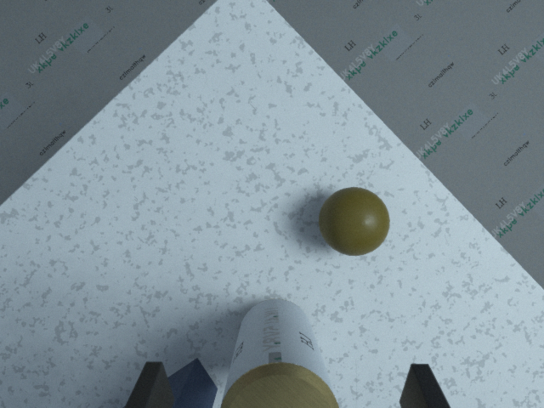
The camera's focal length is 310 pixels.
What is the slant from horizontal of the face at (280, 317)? roughly 90°
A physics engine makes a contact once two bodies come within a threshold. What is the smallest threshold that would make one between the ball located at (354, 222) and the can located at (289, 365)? roughly 6.1 centimeters
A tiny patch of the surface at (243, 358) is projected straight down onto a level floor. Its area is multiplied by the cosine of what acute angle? roughly 90°
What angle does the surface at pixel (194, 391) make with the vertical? roughly 0°
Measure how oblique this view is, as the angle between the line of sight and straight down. roughly 1°
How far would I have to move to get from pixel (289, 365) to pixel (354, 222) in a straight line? roughly 10.9 centimeters
